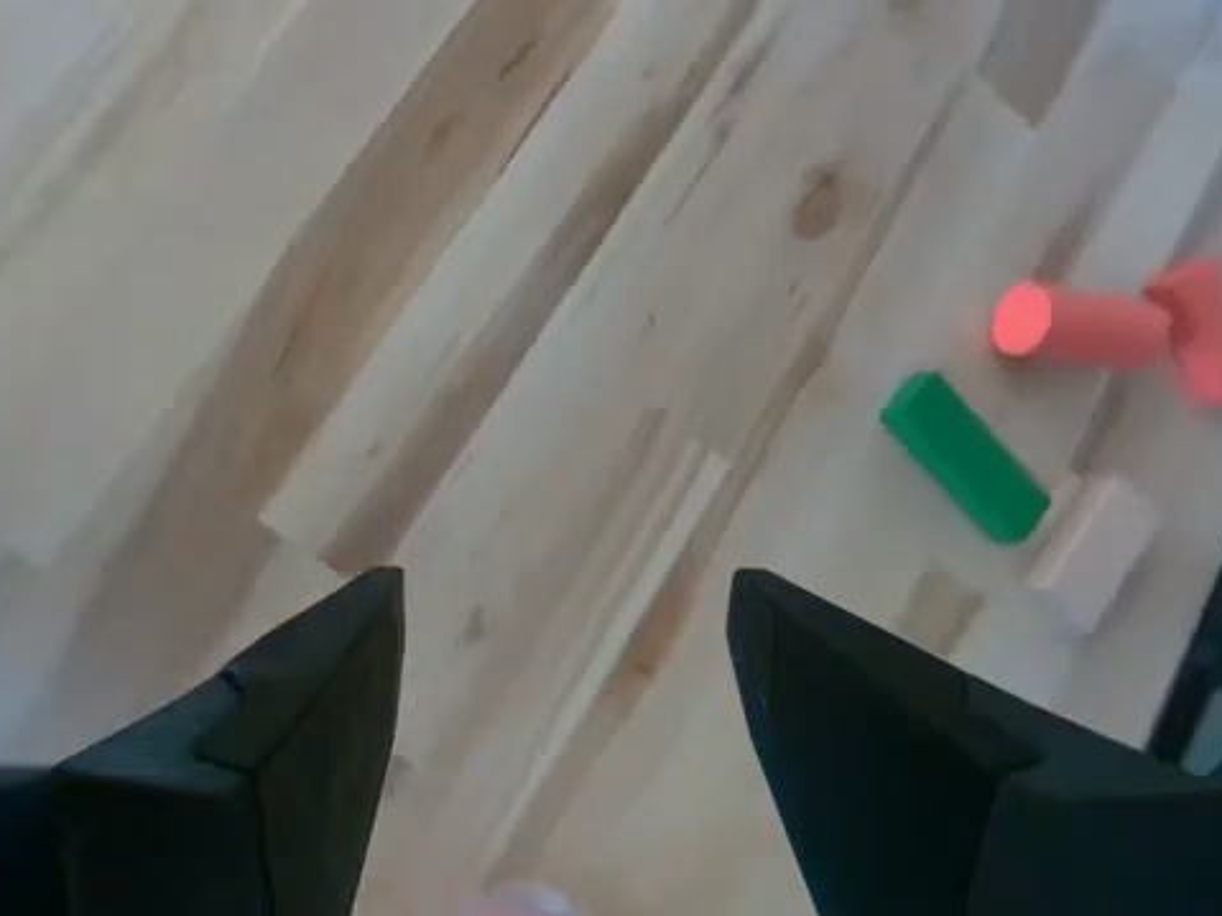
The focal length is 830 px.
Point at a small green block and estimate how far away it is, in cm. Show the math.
Position in the image: (927, 417)
Opposite edges: (899, 385), (1032, 530)
Size in pixels = √((1032 - 899)² + (530 - 385)²) = 197 px
True size ≈ 8.0 cm
Depth = focal length · true size / size in pixels = 830 · 8.0 / 197 = 33.7 cm
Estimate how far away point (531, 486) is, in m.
0.30
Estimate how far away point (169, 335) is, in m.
0.27
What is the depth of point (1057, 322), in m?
0.32
